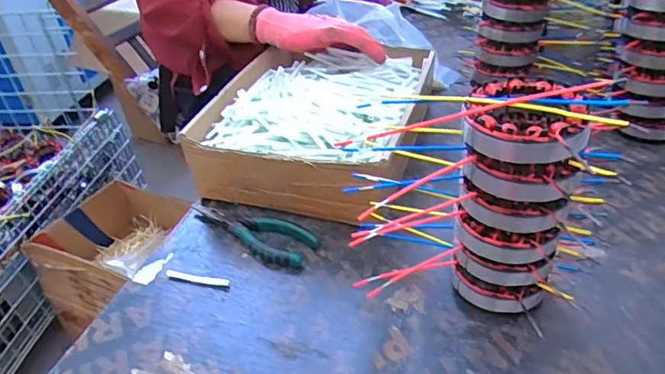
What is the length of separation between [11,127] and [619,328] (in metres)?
1.39

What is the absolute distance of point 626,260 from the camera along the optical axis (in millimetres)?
487

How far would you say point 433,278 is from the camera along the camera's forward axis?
0.49 metres

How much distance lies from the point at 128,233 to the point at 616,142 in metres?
0.99

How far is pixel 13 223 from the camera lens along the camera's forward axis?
95.4 cm

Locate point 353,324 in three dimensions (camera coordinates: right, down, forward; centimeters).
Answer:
(1.9, 12.4, 44.6)

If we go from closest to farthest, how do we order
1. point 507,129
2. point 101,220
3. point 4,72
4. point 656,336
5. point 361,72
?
point 507,129 → point 656,336 → point 361,72 → point 101,220 → point 4,72

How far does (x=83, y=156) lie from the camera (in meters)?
1.15

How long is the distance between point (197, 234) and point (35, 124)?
3.210 feet

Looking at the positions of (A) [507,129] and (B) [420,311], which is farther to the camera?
(B) [420,311]

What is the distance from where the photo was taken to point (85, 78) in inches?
68.14

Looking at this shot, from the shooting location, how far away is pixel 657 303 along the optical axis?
1.456 feet

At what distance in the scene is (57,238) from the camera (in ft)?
3.27

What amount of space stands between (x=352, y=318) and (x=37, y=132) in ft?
3.82

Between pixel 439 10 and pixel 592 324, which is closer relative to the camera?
pixel 592 324

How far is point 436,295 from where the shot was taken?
46.7 cm

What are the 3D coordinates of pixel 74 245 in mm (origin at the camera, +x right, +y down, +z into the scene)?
(-531, 120, 1016)

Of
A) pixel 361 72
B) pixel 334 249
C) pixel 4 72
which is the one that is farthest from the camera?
pixel 4 72

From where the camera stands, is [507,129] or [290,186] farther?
[290,186]

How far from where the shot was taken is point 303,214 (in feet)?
1.86

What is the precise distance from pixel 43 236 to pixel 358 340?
809 mm

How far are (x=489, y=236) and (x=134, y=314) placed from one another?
329 millimetres

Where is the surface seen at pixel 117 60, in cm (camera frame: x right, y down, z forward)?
(-47.7, -28.0, 109.7)
